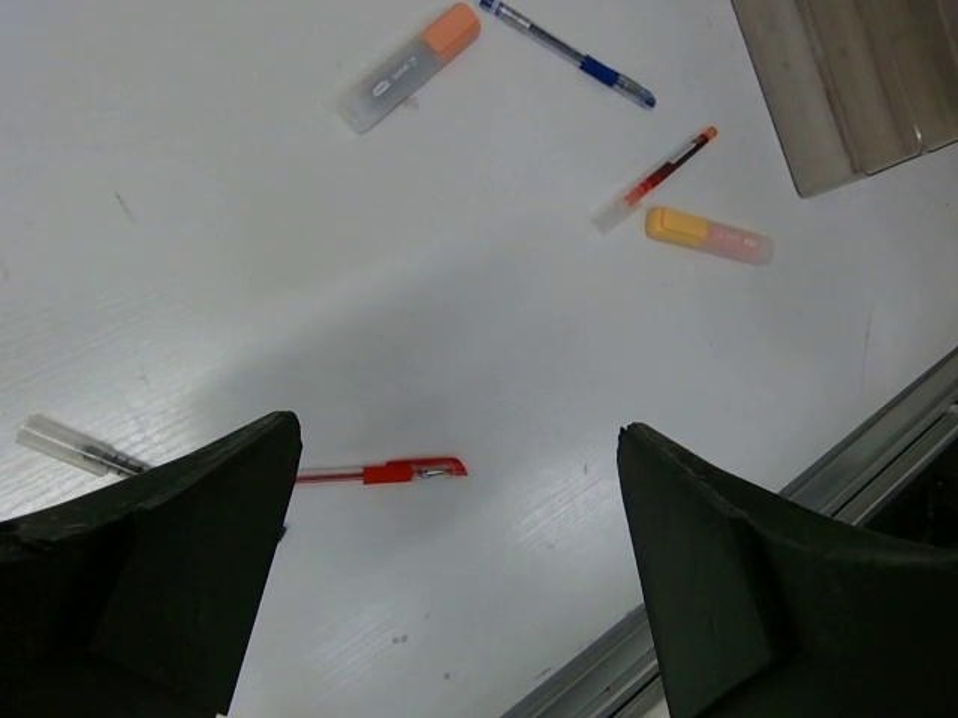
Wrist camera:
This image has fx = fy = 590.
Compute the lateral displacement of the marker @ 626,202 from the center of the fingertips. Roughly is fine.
0.11 m to the right

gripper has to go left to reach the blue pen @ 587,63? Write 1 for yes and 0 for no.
0

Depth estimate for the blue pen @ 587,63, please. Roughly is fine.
0.43 m

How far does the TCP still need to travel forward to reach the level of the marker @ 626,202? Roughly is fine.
0.29 m

